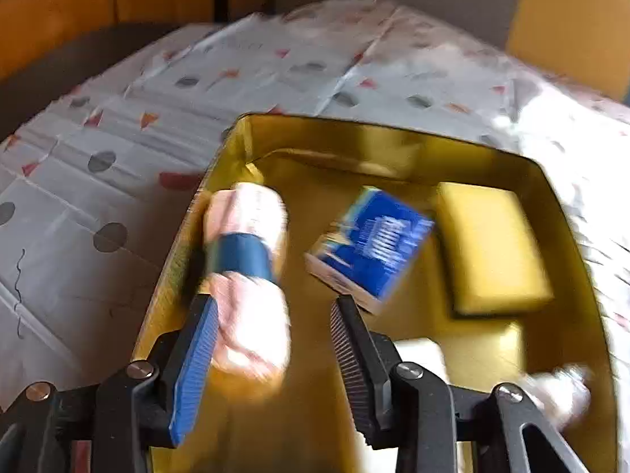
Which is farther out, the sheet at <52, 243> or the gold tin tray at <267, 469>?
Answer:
sheet
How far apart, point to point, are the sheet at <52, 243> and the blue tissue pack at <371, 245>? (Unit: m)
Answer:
0.245
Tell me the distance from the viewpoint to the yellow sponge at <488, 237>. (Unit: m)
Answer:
0.210
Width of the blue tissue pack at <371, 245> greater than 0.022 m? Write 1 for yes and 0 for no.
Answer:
1
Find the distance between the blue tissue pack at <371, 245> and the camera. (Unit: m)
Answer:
0.211
